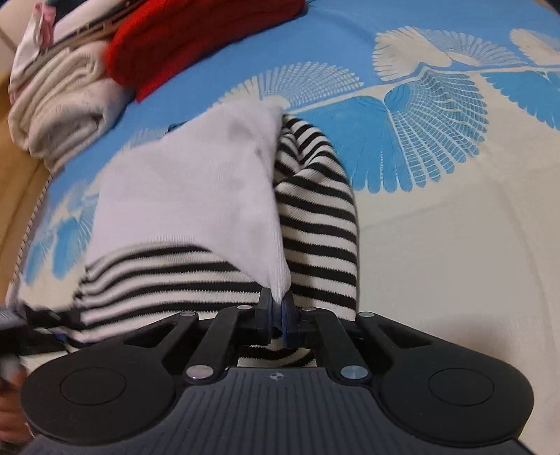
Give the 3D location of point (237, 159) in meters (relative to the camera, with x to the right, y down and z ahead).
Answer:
(-0.028, -0.051, 0.171)

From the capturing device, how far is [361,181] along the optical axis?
0.221 meters

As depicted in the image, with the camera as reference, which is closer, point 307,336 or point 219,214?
point 307,336

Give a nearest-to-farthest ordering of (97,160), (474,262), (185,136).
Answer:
1. (474,262)
2. (185,136)
3. (97,160)

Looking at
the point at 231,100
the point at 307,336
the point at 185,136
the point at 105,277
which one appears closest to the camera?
the point at 307,336

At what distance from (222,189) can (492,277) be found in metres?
0.198

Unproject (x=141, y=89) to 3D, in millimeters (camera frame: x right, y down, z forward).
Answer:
(-417, -446, 630)

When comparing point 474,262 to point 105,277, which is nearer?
point 474,262

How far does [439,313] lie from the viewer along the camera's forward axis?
14.6cm

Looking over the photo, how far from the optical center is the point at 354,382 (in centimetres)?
5.3

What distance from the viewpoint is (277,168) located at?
0.182 m

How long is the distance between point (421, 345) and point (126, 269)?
0.179 metres

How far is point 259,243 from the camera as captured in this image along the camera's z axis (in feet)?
0.476

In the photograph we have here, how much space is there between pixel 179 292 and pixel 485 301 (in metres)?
0.201

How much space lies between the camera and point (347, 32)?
0.370m

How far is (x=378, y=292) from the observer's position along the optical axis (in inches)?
6.70

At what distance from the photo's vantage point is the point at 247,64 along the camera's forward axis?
45.1 centimetres

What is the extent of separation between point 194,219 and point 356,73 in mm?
298

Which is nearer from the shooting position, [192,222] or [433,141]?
[192,222]

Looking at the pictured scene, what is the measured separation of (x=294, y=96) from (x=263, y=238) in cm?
26.7

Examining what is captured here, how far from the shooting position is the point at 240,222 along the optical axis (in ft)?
0.502

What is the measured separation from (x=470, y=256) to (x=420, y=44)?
1.117 ft

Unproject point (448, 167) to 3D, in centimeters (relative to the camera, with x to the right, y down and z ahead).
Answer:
(14.8, -5.9, 18.8)
